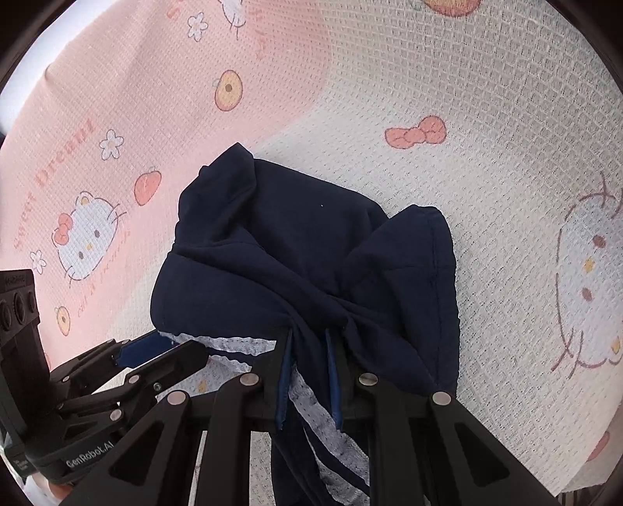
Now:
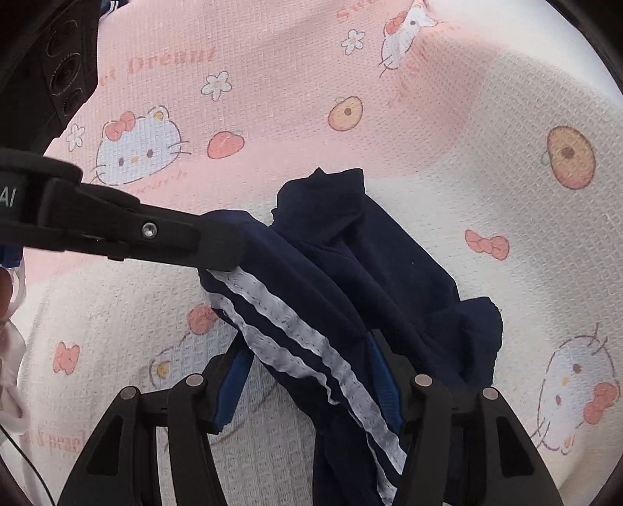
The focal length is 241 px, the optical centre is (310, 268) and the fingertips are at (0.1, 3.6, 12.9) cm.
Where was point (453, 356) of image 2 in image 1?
[381, 314]
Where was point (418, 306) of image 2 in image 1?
[331, 257]
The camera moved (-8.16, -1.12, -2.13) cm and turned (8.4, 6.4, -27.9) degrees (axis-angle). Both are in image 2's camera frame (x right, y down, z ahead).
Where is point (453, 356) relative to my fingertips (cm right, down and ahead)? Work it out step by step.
Match in image 1: (381, 314)
Lens distortion: too large to triangulate
Depth by eye ~ 12.8 cm
Right of the camera ~ 9.3 cm
Down from the camera ~ 5.7 cm
From the fingertips = (right, down, depth) - fingertips = (9.3, 5.7, 12.8) - (0.1, 3.6, 12.9) = (9.2, 2.1, -0.1) cm
Between the fingers? no
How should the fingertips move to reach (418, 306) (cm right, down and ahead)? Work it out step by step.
Match in image 1: (331, 257)
Lens distortion: too large to triangulate
Depth by eye ~ 16.3 cm
Right of the camera ~ 8.0 cm
Down from the camera ~ 2.8 cm
From the fingertips = (right, down, depth) - fingertips = (8.0, 2.8, 16.3) - (0.1, 3.6, 12.9) = (7.9, -0.8, 3.4) cm
Between the fingers? no
